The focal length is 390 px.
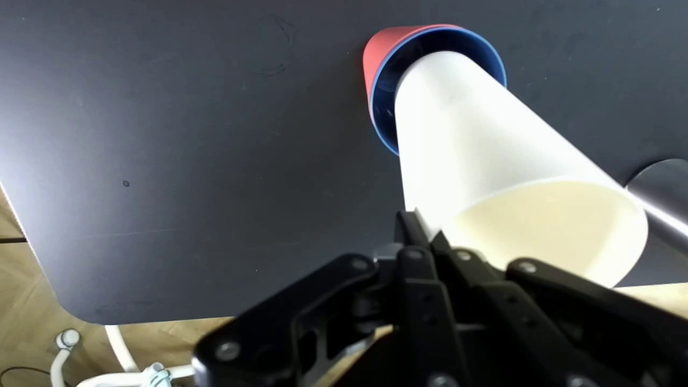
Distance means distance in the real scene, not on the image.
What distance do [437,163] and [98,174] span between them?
0.41m

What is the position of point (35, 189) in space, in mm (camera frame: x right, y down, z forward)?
(-342, -6, 434)

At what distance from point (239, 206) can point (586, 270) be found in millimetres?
373

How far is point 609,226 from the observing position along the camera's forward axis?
6.36 inches

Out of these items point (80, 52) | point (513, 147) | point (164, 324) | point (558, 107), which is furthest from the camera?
point (164, 324)

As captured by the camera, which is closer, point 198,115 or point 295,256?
point 198,115

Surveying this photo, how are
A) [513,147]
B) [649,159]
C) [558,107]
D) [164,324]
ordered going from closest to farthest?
[513,147], [558,107], [649,159], [164,324]

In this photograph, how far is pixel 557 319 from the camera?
0.361ft

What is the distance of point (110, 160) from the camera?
1.394ft

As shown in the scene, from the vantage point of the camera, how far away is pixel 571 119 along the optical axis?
44.6cm

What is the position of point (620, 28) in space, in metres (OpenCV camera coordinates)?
(0.279, -0.170, 0.401)

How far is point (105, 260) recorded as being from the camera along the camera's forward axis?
0.49 m

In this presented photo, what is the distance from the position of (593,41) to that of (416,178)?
35.5 centimetres

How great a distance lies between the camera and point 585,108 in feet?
1.45

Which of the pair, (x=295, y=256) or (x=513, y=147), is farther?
(x=295, y=256)

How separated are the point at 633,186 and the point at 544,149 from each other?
1.449 feet

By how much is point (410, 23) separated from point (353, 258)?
0.33 meters

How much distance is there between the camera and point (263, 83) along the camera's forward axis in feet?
1.31

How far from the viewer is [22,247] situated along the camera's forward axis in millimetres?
1343

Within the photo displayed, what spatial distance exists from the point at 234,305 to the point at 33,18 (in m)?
0.38

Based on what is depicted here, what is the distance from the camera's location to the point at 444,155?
162 mm

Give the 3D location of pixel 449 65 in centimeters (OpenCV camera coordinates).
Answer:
(5.8, -7.3, 22.2)

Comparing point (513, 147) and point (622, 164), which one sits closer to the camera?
point (513, 147)
